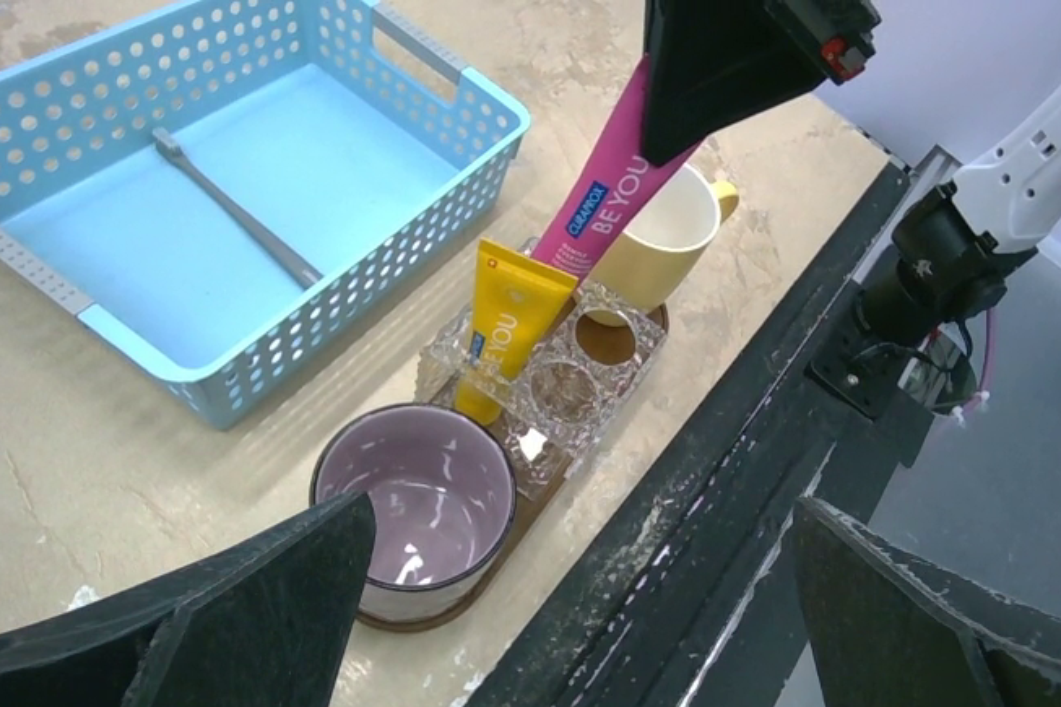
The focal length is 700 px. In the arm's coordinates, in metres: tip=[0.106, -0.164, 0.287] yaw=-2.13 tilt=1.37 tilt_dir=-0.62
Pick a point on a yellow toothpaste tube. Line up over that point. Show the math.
Yellow toothpaste tube: pixel (522, 291)
Going straight down, the gripper lands at: (447, 685)
Offset right in the picture ≈ 0.000 m
Offset up in the picture ≈ 0.149 m
Picture right, in the arm's axes = (cos(yaw), sin(yaw)) = (cos(-2.13), sin(-2.13)) = (-0.531, -0.848)
Picture up, in the arm's axes = (-sin(yaw), cos(yaw)) = (0.848, -0.531)
Move = offset right × picture right + offset up × picture up = 0.000 × (-0.531, -0.848) + 0.149 × (0.848, -0.531) = (0.126, -0.079) m
Target = tip + move = (0.106, -0.164) + (0.126, -0.079) = (0.232, -0.243) m
Length of the move = √(0.126² + (-0.079)²) = 0.149 m
Already lined up (within 0.02 m)? 0.149 ≥ 0.02, so no
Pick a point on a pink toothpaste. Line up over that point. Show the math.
Pink toothpaste: pixel (618, 186)
Going straight down, the gripper lands at: (447, 685)
Offset right in the picture ≈ 0.030 m
Offset up in the picture ≈ 0.176 m
Picture right, in the arm's axes = (cos(yaw), sin(yaw)) = (cos(-2.13), sin(-2.13)) = (-0.531, -0.848)
Picture up, in the arm's axes = (-sin(yaw), cos(yaw)) = (0.848, -0.531)
Move = offset right × picture right + offset up × picture up = 0.030 × (-0.531, -0.848) + 0.176 × (0.848, -0.531) = (0.133, -0.119) m
Target = tip + move = (0.106, -0.164) + (0.133, -0.119) = (0.239, -0.283) m
Length of the move = √(0.133² + (-0.119)²) = 0.178 m
Already lined up (within 0.02 m)? 0.178 ≥ 0.02, so no
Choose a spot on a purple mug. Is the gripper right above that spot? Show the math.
Purple mug: pixel (411, 454)
Going straight down, the gripper lands at: (447, 685)
Offset right in the picture ≈ -0.038 m
Offset up in the picture ≈ 0.100 m
Picture right, in the arm's axes = (cos(yaw), sin(yaw)) = (cos(-2.13), sin(-2.13)) = (-0.531, -0.848)
Picture up, in the arm's axes = (-sin(yaw), cos(yaw)) = (0.848, -0.531)
Move = offset right × picture right + offset up × picture up = -0.038 × (-0.531, -0.848) + 0.100 × (0.848, -0.531) = (0.105, -0.021) m
Target = tip + move = (0.106, -0.164) + (0.105, -0.021) = (0.211, -0.185) m
Length of the move = √(0.105² + (-0.021)²) = 0.107 m
Lined up (within 0.02 m)? 0.107 ≥ 0.02, so no
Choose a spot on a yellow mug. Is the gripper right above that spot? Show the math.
Yellow mug: pixel (647, 264)
Going straight down, the gripper lands at: (447, 685)
Offset right in the picture ≈ 0.079 m
Offset up in the picture ≈ 0.223 m
Picture right, in the arm's axes = (cos(yaw), sin(yaw)) = (cos(-2.13), sin(-2.13)) = (-0.531, -0.848)
Picture up, in the arm's axes = (-sin(yaw), cos(yaw)) = (0.848, -0.531)
Move = offset right × picture right + offset up × picture up = 0.079 × (-0.531, -0.848) + 0.223 × (0.848, -0.531) = (0.147, -0.185) m
Target = tip + move = (0.106, -0.164) + (0.147, -0.185) = (0.253, -0.349) m
Length of the move = √(0.147² + (-0.185)²) = 0.236 m
Lined up (within 0.02 m)? 0.236 ≥ 0.02, so no
